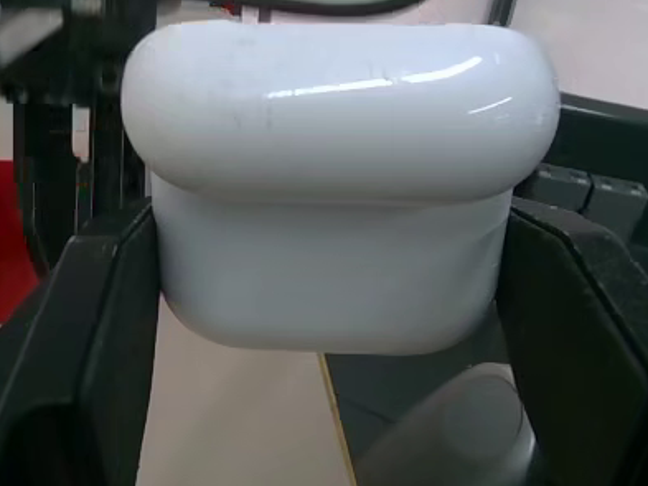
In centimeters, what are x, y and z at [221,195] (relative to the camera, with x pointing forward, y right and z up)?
(8.1, -1.3, 0.6)

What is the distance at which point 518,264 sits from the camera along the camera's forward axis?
93 millimetres

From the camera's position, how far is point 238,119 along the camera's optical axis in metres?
0.07

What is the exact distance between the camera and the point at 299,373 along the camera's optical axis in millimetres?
273

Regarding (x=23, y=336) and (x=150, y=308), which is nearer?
(x=23, y=336)

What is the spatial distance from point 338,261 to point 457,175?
0.070 feet

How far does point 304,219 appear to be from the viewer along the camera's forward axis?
86 millimetres

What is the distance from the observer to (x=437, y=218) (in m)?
0.09

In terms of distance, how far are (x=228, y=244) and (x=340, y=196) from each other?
0.060 feet

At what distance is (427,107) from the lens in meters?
0.07

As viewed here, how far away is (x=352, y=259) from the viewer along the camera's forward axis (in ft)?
0.29

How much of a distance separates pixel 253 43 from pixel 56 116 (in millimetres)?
149

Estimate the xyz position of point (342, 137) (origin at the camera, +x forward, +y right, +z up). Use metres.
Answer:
(0.074, 0.002, 0.012)

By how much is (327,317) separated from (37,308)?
4.1 centimetres

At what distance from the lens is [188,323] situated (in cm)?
9.8

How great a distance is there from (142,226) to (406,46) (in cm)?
4.3

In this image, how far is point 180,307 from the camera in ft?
0.32

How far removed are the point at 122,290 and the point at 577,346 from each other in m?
0.05

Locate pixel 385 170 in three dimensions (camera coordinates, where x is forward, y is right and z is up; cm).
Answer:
(7.6, 0.7, 0.9)

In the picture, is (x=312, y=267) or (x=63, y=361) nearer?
(x=63, y=361)
